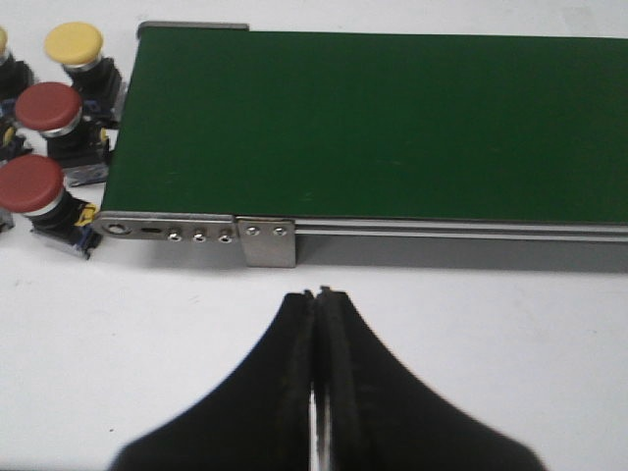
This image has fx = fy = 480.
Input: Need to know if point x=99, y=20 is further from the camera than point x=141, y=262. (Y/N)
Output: Y
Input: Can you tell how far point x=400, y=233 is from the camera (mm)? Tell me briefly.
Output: 287 mm, roughly.
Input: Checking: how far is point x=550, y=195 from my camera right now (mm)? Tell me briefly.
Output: Around 285 mm.
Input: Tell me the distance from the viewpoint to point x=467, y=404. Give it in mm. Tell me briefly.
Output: Roughly 297 mm from the viewpoint.
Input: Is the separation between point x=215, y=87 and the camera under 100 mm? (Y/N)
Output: N
